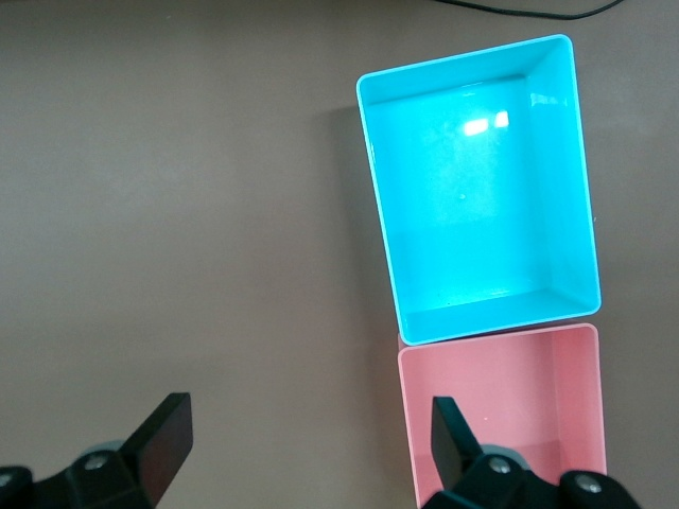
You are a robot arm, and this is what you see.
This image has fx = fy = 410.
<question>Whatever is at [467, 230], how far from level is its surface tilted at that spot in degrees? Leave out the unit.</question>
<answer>0</answer>
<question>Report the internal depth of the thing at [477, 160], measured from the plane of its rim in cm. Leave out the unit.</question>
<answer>10</answer>
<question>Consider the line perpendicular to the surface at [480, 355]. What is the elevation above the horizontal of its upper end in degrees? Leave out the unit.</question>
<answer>90</answer>
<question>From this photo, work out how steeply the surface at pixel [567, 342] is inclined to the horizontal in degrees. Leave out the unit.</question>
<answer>85</answer>
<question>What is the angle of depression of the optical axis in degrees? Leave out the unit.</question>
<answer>83</answer>
